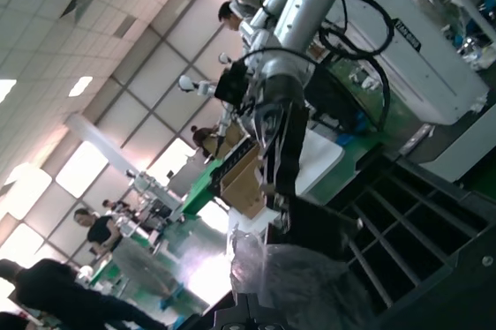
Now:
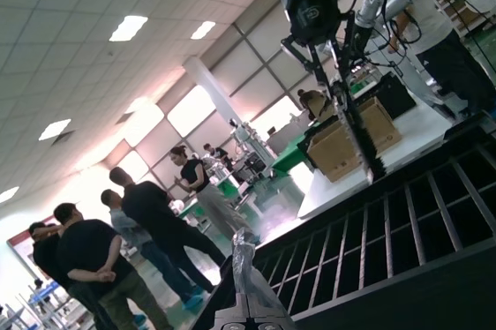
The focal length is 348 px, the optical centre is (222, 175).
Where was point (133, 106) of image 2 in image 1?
[14, 175]
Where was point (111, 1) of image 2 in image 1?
out of view
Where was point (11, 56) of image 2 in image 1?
out of view
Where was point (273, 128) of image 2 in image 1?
[170, 171]
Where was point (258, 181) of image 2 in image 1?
[166, 227]
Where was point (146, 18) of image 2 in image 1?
[14, 81]
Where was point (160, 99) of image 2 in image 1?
[44, 162]
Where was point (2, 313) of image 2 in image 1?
out of view
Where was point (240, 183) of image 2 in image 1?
[149, 233]
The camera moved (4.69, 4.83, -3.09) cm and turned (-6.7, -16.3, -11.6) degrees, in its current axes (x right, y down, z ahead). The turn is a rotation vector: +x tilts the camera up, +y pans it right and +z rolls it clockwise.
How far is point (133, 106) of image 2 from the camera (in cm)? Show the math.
In image 1: (14, 175)
Lens distortion: small
With the camera's turn undone = (14, 175) rotated by (6.7, 16.3, 11.6) degrees = (137, 108)
Shift in x = 137 - 133 = 4 px, too small to triangulate
Estimated depth ~ 768.8 cm
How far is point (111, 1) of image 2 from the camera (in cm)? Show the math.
In image 1: out of view, so can't triangulate
Estimated depth ~ 428.2 cm
